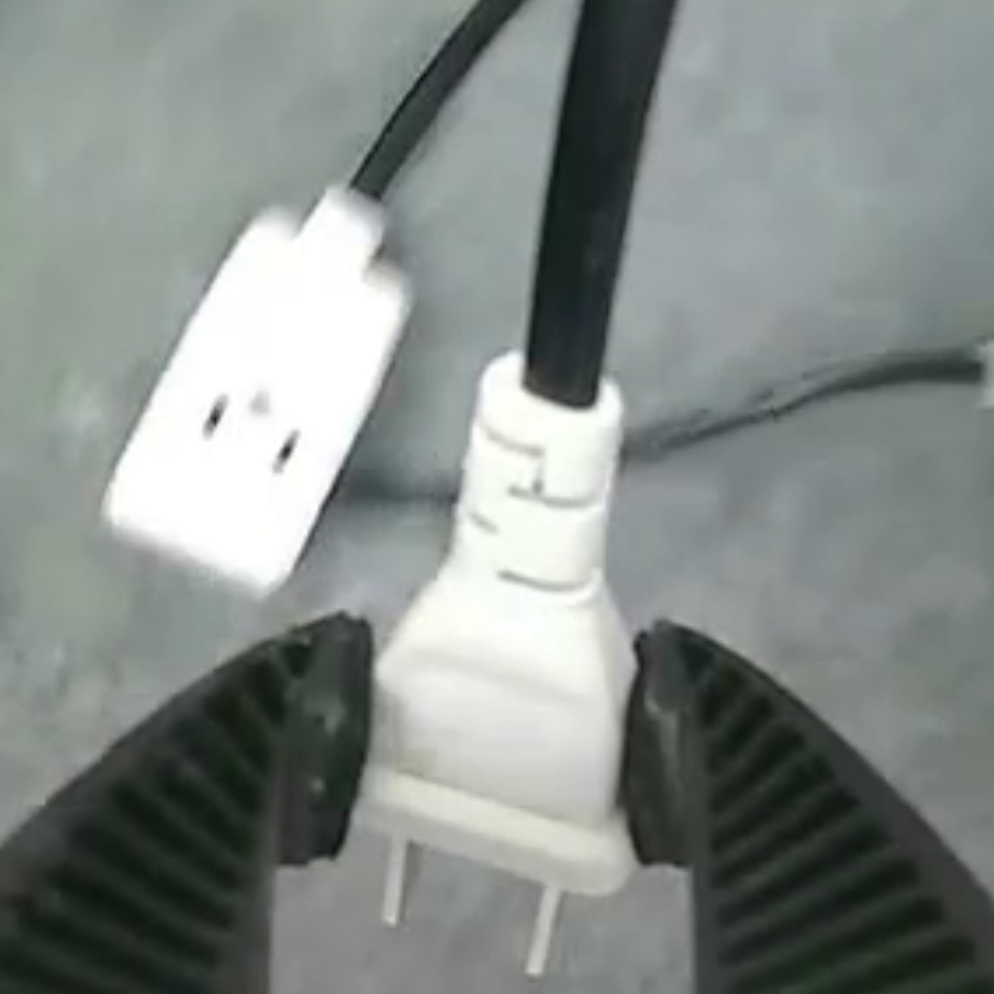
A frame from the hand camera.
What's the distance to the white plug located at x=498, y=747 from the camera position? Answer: 12.6cm.
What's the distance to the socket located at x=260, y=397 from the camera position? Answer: 23.6cm.
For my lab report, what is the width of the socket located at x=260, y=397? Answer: About 3.0cm.
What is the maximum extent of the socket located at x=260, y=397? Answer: Roughly 6.5cm.
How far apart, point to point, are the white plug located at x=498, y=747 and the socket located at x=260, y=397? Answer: Roughly 12.1cm.
